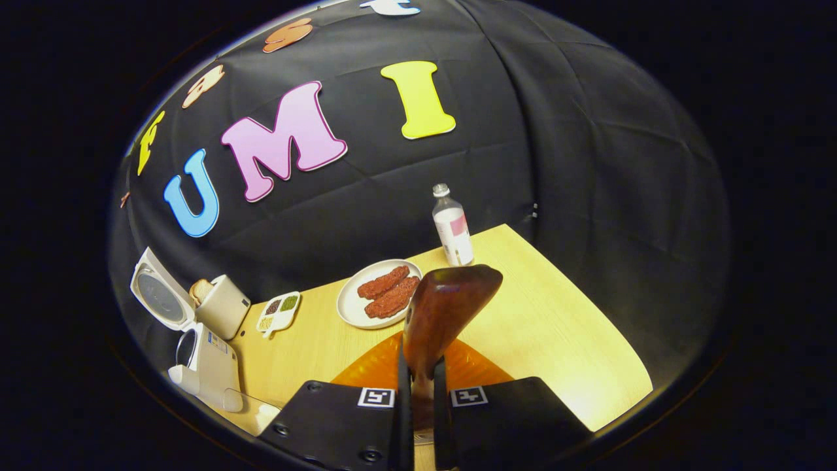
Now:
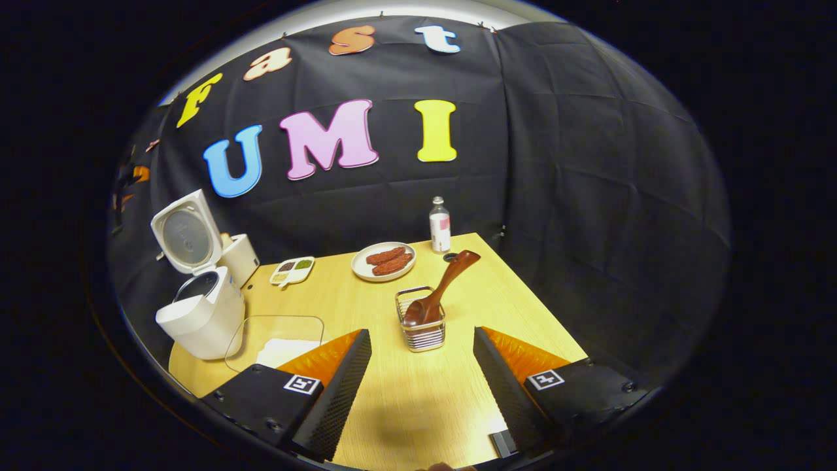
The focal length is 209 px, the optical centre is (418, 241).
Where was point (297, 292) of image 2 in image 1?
[283, 342]
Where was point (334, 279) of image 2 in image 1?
[321, 325]
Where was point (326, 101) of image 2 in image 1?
[266, 98]
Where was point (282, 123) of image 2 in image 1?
[224, 138]
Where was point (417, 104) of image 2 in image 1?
[384, 71]
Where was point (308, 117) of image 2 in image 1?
[249, 122]
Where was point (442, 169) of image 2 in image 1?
[440, 144]
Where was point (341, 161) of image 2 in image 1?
[301, 163]
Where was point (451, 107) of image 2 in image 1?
[431, 67]
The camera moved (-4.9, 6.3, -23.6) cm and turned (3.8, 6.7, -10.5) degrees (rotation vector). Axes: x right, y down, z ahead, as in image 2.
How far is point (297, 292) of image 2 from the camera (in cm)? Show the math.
Same point in image 1: (283, 342)
Lens distortion: too large to triangulate
Depth by eye ≈ 54.6 cm
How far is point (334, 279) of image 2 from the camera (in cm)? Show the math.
Same point in image 1: (321, 325)
Lens distortion: too large to triangulate
Depth by eye ≈ 60.0 cm
